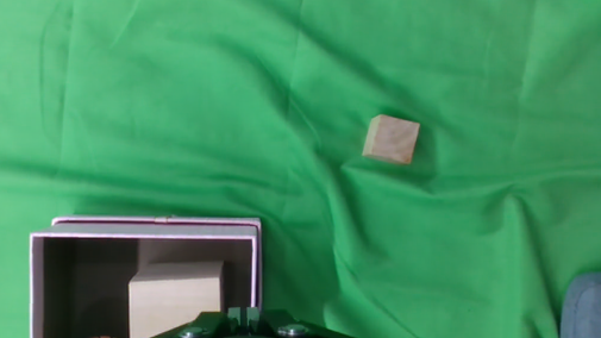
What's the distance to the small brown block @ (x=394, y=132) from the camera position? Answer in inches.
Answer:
~16 inches
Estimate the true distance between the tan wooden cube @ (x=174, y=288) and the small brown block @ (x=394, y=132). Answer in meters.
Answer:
~0.19 meters
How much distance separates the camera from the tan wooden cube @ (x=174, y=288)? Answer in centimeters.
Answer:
~36 centimeters
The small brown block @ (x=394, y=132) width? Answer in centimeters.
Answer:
~4 centimeters
